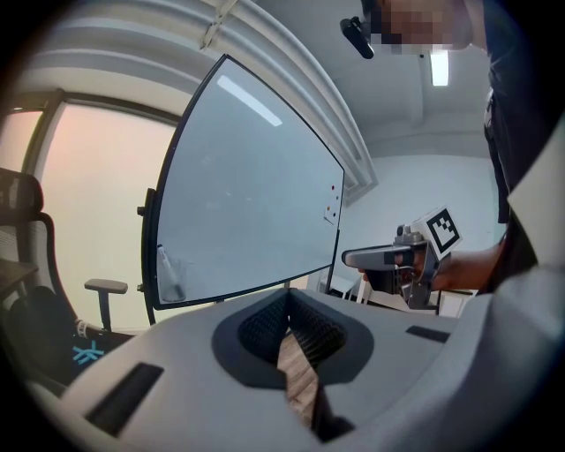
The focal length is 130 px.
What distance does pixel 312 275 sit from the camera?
164.3 centimetres

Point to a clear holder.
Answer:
(173, 284)

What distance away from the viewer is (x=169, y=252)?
290 mm

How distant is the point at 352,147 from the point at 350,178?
0.77 metres

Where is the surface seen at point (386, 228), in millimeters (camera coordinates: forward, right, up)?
(1764, 1569, -52)

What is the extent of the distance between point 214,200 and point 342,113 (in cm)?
111.3

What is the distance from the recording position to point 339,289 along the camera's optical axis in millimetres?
1506

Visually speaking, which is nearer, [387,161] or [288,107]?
[288,107]

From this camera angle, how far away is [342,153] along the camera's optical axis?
4.421 feet

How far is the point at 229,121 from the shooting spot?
14.32 inches

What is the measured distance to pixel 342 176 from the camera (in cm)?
113.3

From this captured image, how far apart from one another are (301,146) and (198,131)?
0.52 m

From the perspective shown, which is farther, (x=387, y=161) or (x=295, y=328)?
(x=387, y=161)

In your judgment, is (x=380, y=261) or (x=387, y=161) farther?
(x=387, y=161)

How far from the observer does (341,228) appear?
2.22 meters

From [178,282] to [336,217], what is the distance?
111.0 cm

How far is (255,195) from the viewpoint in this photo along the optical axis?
1.596ft

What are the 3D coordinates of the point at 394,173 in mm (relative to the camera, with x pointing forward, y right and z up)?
(1743, 1801, 847)
